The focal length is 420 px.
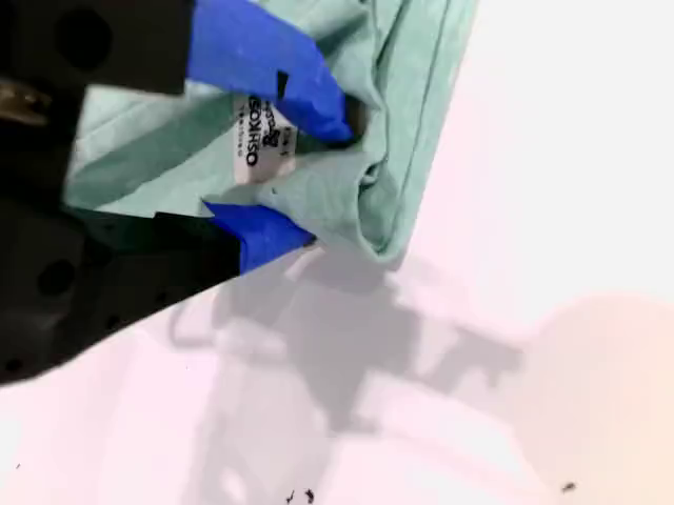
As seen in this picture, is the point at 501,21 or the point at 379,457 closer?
the point at 501,21

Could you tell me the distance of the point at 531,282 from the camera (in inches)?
2.61

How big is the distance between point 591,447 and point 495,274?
0.030 meters

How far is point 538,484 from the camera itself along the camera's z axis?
0.070 meters

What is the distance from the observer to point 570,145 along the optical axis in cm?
6.0

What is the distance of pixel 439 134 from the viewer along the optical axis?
7.3 centimetres

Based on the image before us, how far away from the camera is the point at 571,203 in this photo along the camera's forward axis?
0.061 metres

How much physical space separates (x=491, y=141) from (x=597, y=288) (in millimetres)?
28

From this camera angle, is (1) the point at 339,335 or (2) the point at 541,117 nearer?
(2) the point at 541,117

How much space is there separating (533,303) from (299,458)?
7.5 centimetres

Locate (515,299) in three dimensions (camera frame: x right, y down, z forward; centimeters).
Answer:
(2.9, 0.7, 6.8)

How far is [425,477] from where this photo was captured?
0.084 meters

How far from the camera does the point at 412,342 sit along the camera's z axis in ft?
0.269

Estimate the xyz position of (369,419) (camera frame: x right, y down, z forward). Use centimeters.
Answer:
(0.6, 3.6, 9.2)

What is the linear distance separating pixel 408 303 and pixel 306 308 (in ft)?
0.093

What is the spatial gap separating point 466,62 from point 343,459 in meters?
0.088

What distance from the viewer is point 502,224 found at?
68 mm

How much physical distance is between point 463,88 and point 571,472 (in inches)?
2.57

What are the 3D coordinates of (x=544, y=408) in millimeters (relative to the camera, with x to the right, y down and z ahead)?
(34, 25, 68)

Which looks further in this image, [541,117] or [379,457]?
[379,457]

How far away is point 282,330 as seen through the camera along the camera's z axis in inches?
4.21
